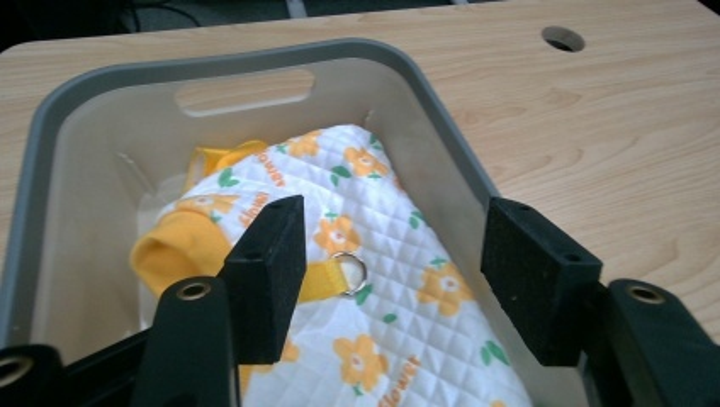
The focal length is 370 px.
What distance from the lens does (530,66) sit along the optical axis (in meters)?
0.377

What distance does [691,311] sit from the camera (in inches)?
9.57

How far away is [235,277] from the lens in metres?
0.072

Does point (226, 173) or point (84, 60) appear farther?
point (84, 60)

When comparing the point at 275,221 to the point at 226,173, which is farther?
the point at 226,173

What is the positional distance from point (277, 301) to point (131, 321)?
0.168m

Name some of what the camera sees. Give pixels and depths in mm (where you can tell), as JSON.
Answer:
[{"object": "quilted white cloth", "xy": [391, 280], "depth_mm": 202}, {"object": "small metal ring", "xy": [350, 273]}]

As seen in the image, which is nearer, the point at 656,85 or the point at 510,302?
the point at 510,302

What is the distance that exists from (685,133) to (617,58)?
0.368ft

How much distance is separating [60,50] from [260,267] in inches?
15.02

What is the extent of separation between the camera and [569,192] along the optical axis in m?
0.290

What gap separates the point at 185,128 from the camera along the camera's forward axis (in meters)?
0.228

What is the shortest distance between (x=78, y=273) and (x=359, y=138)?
0.537 ft

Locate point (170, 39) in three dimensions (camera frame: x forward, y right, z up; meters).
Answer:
(0.344, -0.178, 0.154)

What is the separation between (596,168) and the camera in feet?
1.007

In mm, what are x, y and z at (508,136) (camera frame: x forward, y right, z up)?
(318, 128, 58)

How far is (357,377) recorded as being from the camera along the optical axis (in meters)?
0.179

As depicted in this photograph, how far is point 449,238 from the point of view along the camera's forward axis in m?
0.207
